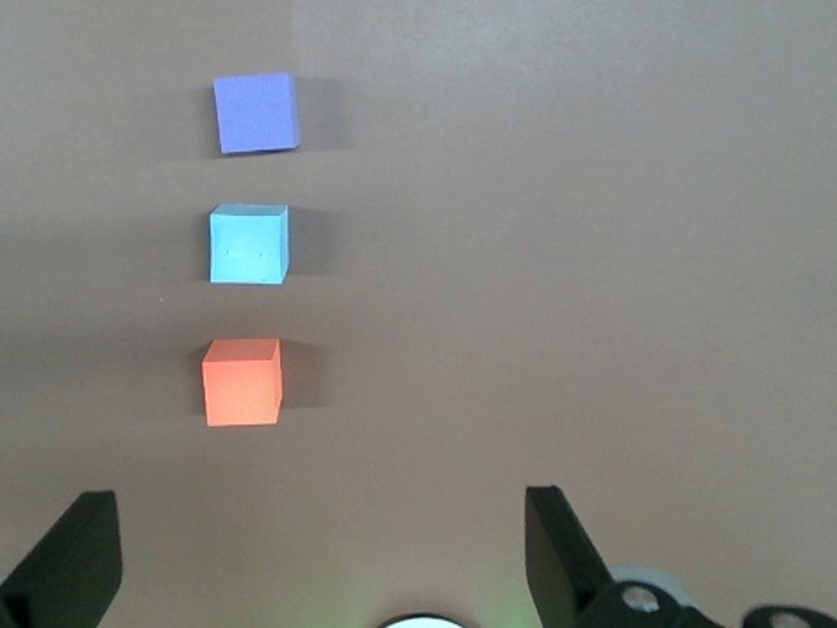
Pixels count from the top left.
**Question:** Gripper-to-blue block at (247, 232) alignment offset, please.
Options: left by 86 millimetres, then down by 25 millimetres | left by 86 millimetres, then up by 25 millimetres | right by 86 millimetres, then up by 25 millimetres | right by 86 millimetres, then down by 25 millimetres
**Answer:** left by 86 millimetres, then up by 25 millimetres

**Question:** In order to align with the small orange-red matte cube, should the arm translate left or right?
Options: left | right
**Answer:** left

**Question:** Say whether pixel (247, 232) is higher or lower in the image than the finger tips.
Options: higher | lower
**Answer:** higher

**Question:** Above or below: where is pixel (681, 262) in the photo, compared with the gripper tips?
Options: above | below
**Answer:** above

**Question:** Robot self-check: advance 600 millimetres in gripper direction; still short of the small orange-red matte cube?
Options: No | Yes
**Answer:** No

